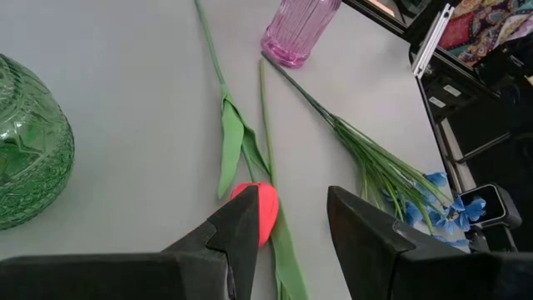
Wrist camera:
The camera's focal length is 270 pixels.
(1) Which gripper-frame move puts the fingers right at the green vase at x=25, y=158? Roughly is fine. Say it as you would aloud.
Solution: Left: eleven centimetres; up: two centimetres; forward: one centimetre.
